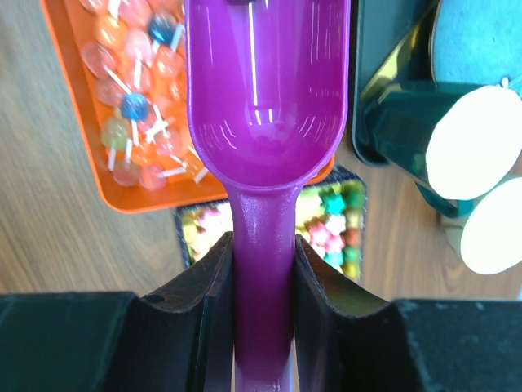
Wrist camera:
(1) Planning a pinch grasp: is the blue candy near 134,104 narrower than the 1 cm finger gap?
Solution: No.
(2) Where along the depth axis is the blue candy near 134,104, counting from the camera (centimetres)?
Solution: The blue candy near 134,104 sits about 25.2 cm away.
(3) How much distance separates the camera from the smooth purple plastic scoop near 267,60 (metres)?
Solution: That's 0.115 m.
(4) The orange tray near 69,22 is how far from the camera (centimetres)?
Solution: Approximately 22.6 cm.
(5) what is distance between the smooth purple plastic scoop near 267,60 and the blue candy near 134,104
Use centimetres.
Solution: Estimated: 17.5 cm.
